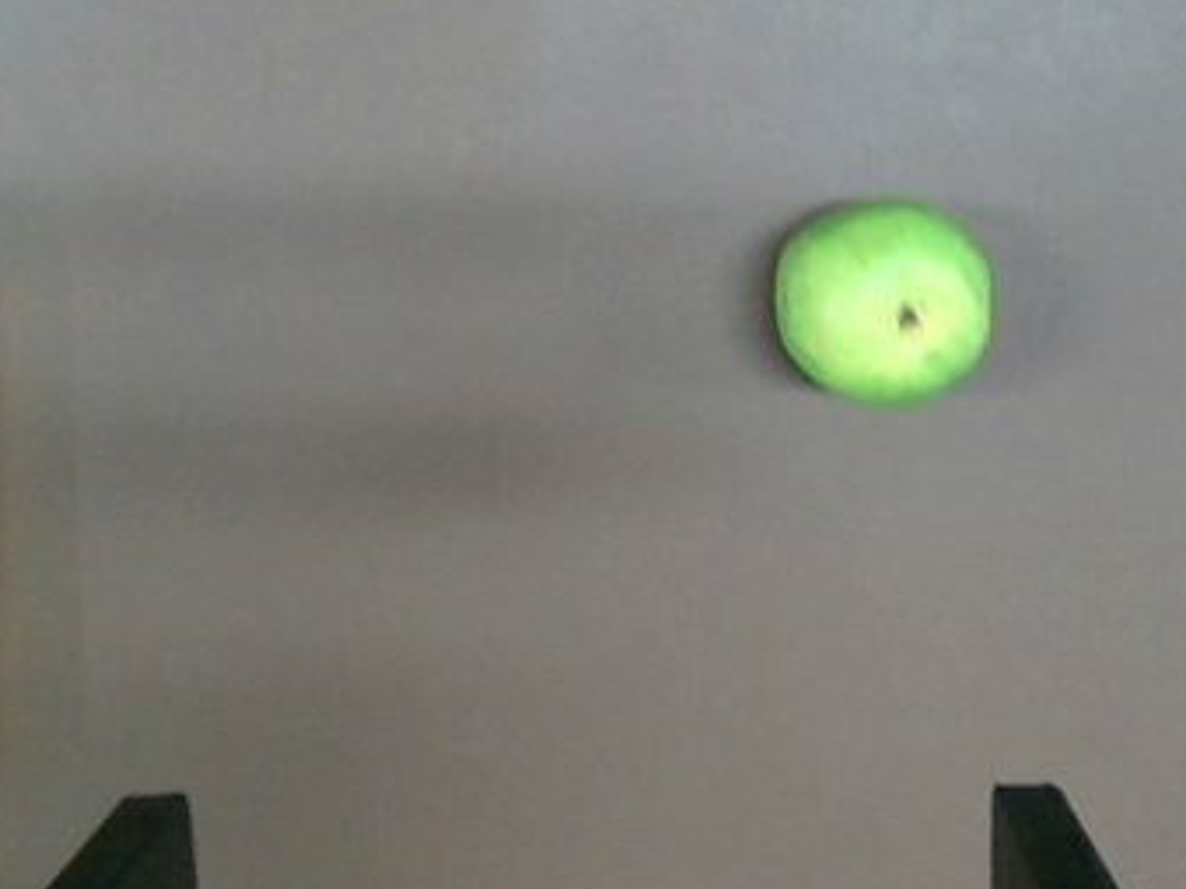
Would you say the small round bright green apple at x=879, y=281 is wider than 5.9 cm? Return a boolean.
True
Give the horizontal direction the small round bright green apple at x=879, y=281 has to move in to be centred in the image.
Left
